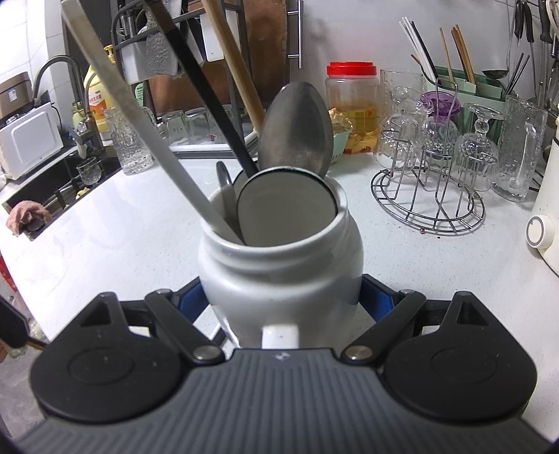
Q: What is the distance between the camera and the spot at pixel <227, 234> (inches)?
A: The spot at pixel <227, 234> sits about 3.7 inches away.
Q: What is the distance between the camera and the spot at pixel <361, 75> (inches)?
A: The spot at pixel <361, 75> sits about 15.2 inches away.
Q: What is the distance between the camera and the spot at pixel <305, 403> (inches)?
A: The spot at pixel <305, 403> sits about 1.5 inches away.
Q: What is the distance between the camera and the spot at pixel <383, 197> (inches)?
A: The spot at pixel <383, 197> sits about 13.1 inches away.
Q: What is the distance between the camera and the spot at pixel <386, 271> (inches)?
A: The spot at pixel <386, 271> sits about 9.1 inches away.
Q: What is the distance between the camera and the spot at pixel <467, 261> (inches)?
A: The spot at pixel <467, 261> sits about 8.7 inches away.
